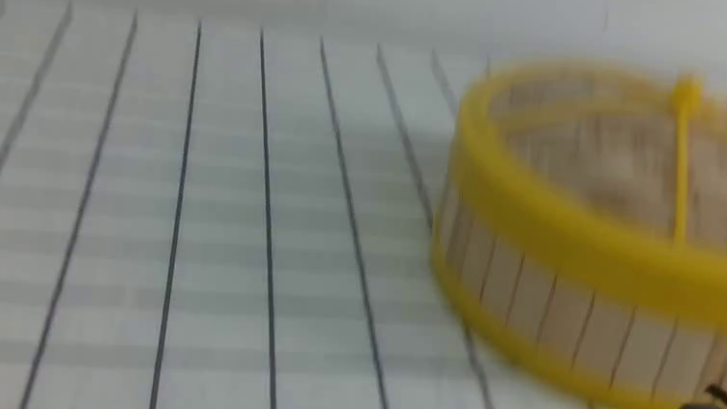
Give the pixel coordinates of the basket. Don't guess: give "not visible" if it isn't shown.
(604, 334)
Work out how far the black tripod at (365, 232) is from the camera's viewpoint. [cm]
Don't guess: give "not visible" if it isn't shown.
not visible
Can you see whether the spot at pixel (126, 250) or the spot at pixel (656, 236) is farther from the camera?
the spot at pixel (126, 250)
